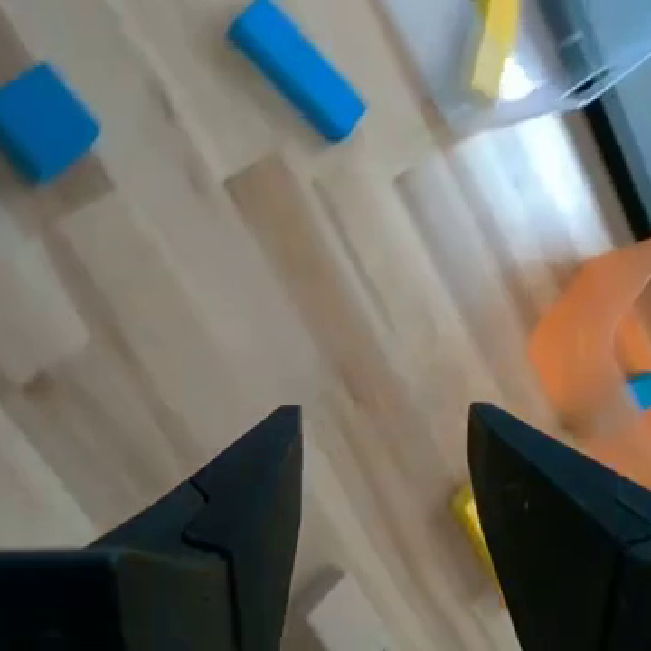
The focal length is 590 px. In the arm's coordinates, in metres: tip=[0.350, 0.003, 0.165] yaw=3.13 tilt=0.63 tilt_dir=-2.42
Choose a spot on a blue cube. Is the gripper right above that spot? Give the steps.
Blue cube: at (38, 123)
Spot straight below the gripper: (174, 382)
Error right in the image ≈ -0.059 m
Error up in the image ≈ 0.099 m
Image right, in the arm's axes = (cos(yaw), sin(yaw)) = (cos(3.13), sin(3.13)) = (-1.000, 0.012)
Image up, in the arm's axes = (-sin(yaw), cos(yaw)) = (-0.012, -1.000)
Move = error right · image right + error up · image up = -0.059 · (-1.000, 0.012) + 0.099 · (-0.012, -1.000) = (0.058, -0.100) m
New position = tip + move = (0.350, 0.003) + (0.058, -0.100) = (0.408, -0.097) m
Length of the move = √(0.058² + (-0.100)²) = 0.116 m
Lined up (within 0.02 m)? 0.116 ≥ 0.02, so no
